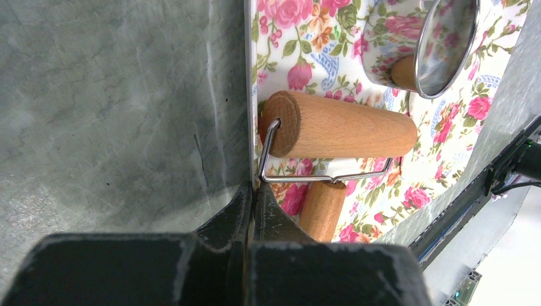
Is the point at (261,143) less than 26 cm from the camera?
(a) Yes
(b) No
a
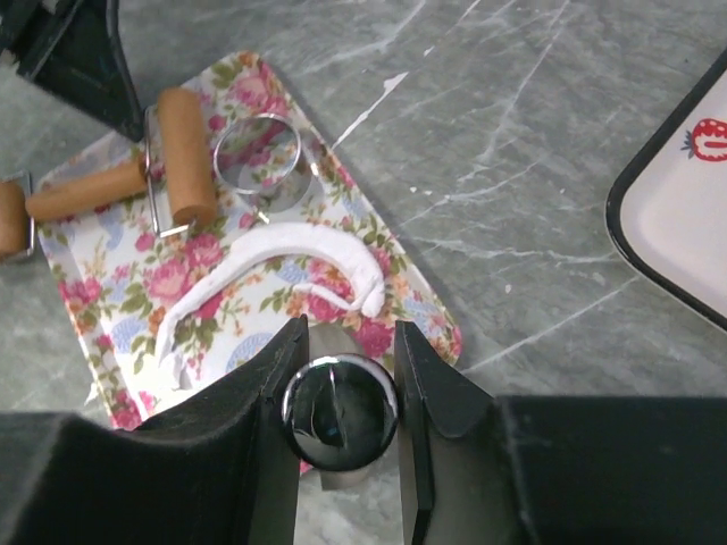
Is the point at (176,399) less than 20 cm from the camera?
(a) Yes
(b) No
b
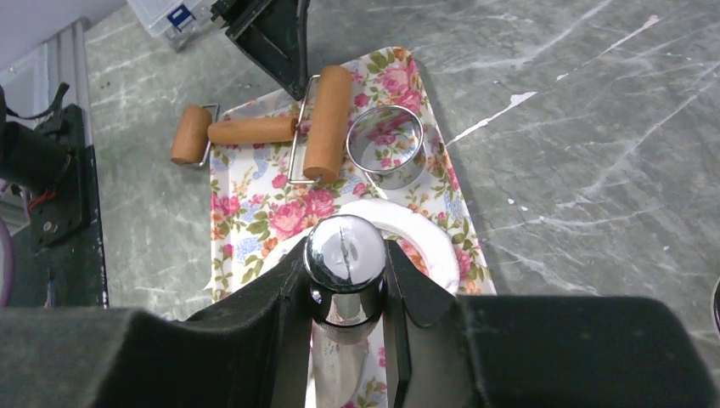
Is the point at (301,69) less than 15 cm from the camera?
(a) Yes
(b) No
b
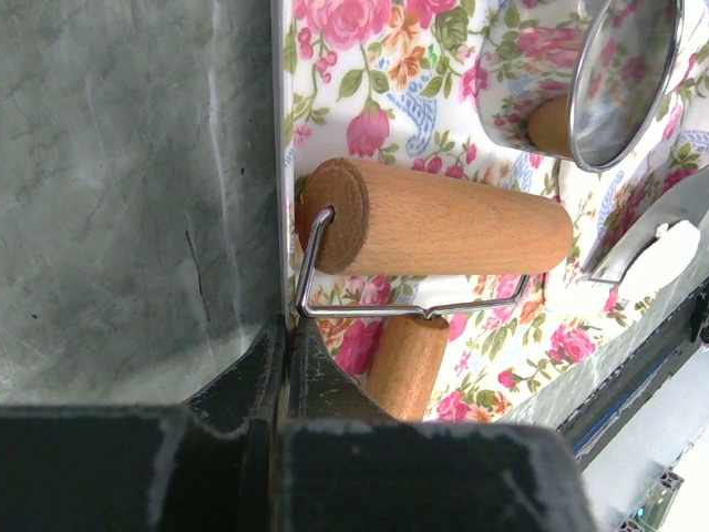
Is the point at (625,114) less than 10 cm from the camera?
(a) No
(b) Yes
a
